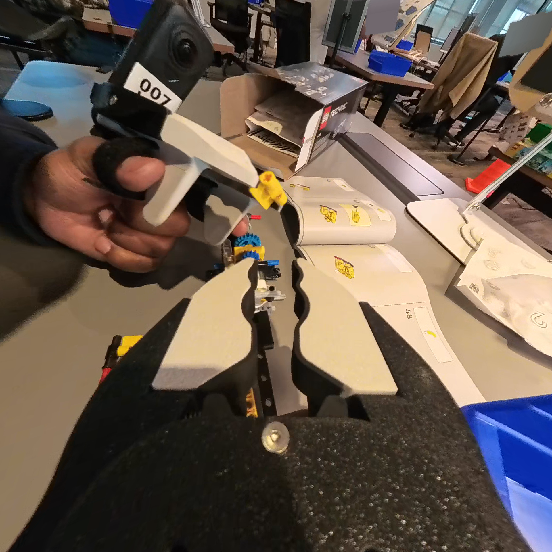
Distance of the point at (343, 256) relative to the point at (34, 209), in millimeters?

271

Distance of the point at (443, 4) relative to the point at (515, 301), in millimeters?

7304

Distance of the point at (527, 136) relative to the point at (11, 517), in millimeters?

1988

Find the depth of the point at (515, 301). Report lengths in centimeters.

26.8

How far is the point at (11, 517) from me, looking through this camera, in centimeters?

11.6

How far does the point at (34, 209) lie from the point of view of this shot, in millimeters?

176

